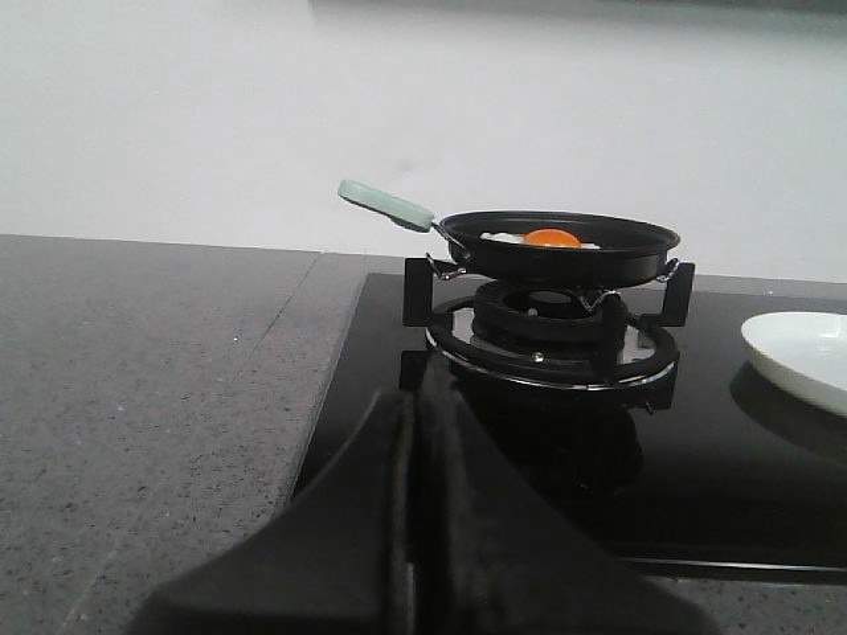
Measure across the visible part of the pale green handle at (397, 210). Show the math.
Actual size: about 6.3 cm
Edges: (338, 187), (432, 224)
Apparent size = sqrt((432 - 338)^2 + (224 - 187)^2) = 101 px
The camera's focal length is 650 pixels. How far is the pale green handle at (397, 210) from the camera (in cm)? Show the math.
Distance = focal length * actual size / apparent size = 650 * 6.3 / 101 = 40.5 cm
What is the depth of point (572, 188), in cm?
71.7
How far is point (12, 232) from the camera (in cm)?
72.5
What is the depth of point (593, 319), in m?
0.417
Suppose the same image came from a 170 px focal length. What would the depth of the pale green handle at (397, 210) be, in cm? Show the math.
Distance = focal length * actual size / apparent size = 170 * 6.3 / 101 = 10.6 cm
